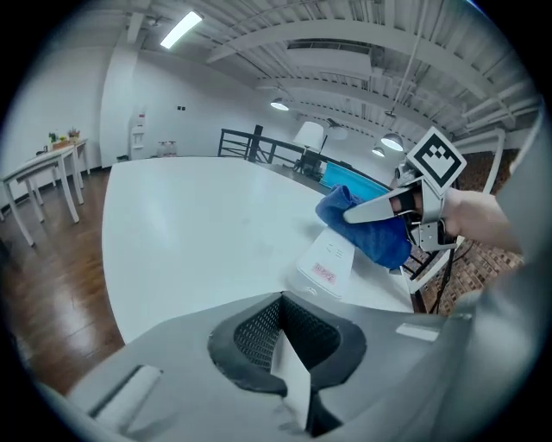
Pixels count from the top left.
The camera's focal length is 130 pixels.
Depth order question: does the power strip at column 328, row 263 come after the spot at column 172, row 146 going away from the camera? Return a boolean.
False
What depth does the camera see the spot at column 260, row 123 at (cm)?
Approx. 381.5cm
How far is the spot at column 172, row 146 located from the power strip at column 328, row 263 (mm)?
Approx. 3916mm
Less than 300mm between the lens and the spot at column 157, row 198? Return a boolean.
True
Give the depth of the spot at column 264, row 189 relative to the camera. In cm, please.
Approx. 34.8cm
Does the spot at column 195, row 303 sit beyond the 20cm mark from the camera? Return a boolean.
False
